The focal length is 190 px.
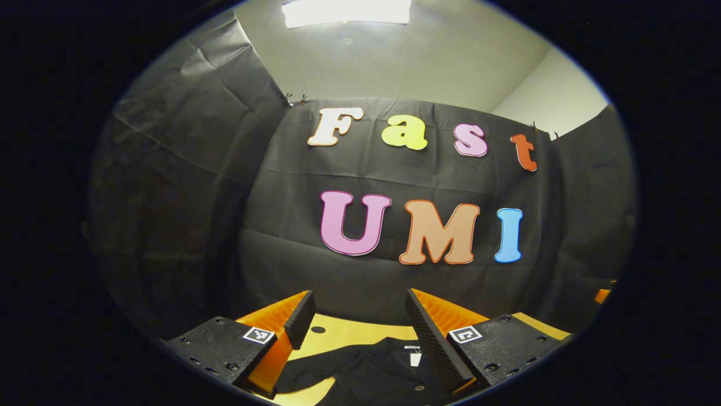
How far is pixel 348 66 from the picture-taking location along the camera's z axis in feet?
5.092

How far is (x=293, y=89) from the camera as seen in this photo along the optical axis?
2.004 meters

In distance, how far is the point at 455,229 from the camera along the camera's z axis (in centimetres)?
66.6

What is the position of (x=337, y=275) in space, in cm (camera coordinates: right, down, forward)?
(-9.4, 33.2, 68.9)

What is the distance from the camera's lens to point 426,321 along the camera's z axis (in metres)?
0.086

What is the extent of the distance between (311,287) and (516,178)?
44.56 inches

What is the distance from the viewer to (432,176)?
74.7cm

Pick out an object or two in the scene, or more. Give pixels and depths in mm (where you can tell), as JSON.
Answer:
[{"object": "wooden table", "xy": [350, 333], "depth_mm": 488}, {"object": "black garment", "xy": [373, 372]}]

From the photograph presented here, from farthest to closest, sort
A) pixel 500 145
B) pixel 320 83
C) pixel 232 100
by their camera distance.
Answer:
pixel 320 83 > pixel 500 145 > pixel 232 100

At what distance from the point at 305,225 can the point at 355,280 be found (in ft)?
1.117

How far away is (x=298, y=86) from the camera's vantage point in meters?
1.934

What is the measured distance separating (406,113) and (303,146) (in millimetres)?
599

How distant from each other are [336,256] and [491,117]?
1.236m

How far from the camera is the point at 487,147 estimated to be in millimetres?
740

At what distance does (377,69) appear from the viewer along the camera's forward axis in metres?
1.560

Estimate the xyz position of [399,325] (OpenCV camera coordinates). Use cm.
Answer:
(15.7, 55.9, 56.8)

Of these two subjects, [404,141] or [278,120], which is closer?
[404,141]

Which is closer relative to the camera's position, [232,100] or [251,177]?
[232,100]
